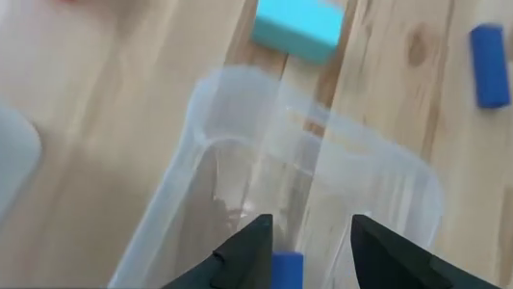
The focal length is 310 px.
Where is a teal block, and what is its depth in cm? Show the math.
Position in the image: (298, 24)
Endpoints: (255, 20), (339, 36)
Size in the image = sqrt((339 - 255)^2 + (36 - 20)^2) = 86 px
Actual size ≈ 6.1 cm
Distance from the camera = focal length * actual size / size in the image = 310 * 6.1 / 86 = 22.0 cm
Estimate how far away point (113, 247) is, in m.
0.195
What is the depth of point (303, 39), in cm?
22.3
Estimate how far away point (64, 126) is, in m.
0.195
